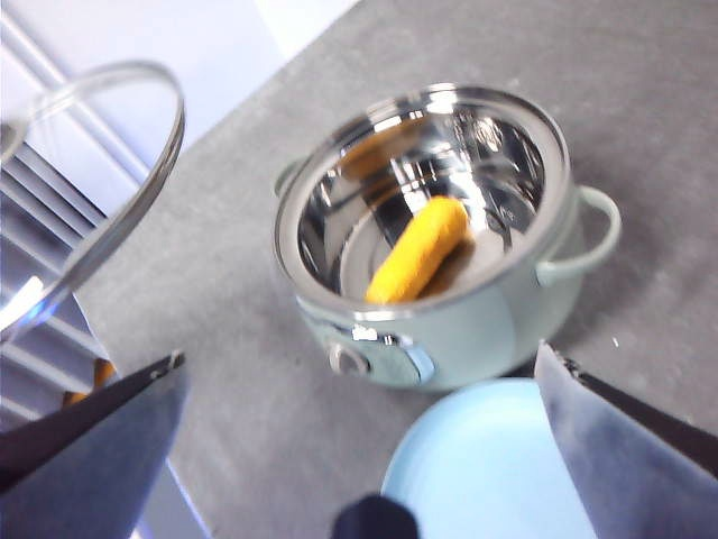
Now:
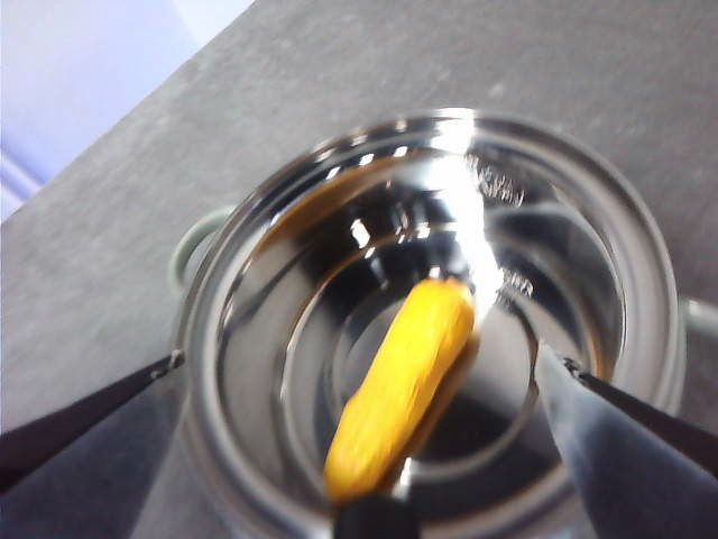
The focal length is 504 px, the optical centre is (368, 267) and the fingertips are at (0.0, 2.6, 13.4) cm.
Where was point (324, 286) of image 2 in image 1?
[372, 210]
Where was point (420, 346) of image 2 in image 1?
[427, 232]
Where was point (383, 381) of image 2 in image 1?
[402, 252]
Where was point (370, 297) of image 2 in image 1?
[402, 218]
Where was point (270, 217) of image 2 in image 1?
[337, 153]
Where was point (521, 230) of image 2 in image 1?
[499, 165]
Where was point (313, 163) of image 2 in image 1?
[364, 119]
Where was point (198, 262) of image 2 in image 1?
[288, 182]
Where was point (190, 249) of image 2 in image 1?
[283, 179]
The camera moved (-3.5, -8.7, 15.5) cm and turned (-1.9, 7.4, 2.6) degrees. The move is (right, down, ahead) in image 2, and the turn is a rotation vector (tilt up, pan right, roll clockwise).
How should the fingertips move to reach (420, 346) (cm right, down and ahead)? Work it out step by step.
Same point in image 1: (427, 232)
Lens distortion: small
Without the rotation = (427, 232) rotated by (1.9, -7.4, -2.6) degrees = (360, 214)
Disparity in y = 214 - 346 = -132 px
Pixels from centre = 214 - 267 = -53 px
Depth = (focal length * move down - pixels from centre * move ahead) / disparity = (504 * (-8.7) - (-53) * 15.5) / (-132) = (-4384.8 - (-821.5)) / (-132) = -3563.3 / (-132) = 27.0 cm
Right of the camera = (x - centre x) * depth / focal length = (420 - 368) * 27.0 / 504 = 2.8 cm
Down from the camera = (y - centre y) * depth / focal length = (346 - 267) * 27.0 / 504 = 4.2 cm
Offset = (right, down, depth) - fingertips = (2.8, 4.2, 27.0) - (0.0, 2.6, 13.4) = (2.8, 1.6, 13.6) cm
Is that point where the fingertips would close? no
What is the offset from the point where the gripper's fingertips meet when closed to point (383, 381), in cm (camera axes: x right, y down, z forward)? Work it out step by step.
Same point in image 1: (402, 252)
Lens distortion: small
Without the rotation = (402, 252) rotated by (1.9, -7.4, -2.6) degrees = (336, 235)
Disparity in y = 235 - 381 = -146 px
Pixels from centre = 235 - 267 = -32 px
Depth = (focal length * move down - pixels from centre * move ahead) / disparity = (504 * (-8.7) - (-32) * 15.5) / (-146) = (-4384.8 - (-496)) / (-146) = -3888.8 / (-146) = 26.6 cm
Right of the camera = (x - centre x) * depth / focal length = (383 - 368) * 26.6 / 504 = 0.8 cm
Down from the camera = (y - centre y) * depth / focal length = (381 - 267) * 26.6 / 504 = 6.0 cm
Offset = (right, down, depth) - fingertips = (0.8, 6.0, 26.6) - (0.0, 2.6, 13.4) = (0.8, 3.4, 13.2) cm
Is that point where the fingertips would close? no
